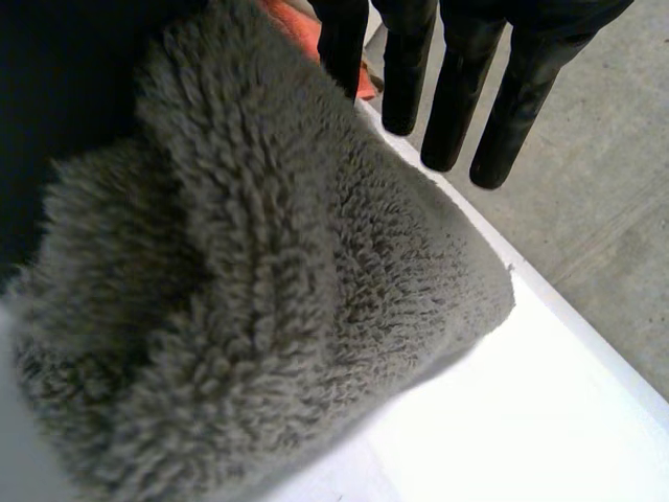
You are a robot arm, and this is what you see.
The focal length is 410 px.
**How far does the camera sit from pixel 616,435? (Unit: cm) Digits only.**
26.9

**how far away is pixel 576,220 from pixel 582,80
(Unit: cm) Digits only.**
20.2

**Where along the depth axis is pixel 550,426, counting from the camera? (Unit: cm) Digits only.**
21.5

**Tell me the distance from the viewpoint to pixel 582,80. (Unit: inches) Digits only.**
23.0

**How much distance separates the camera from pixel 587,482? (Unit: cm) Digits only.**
19.5

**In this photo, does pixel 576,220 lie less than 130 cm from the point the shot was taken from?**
Yep

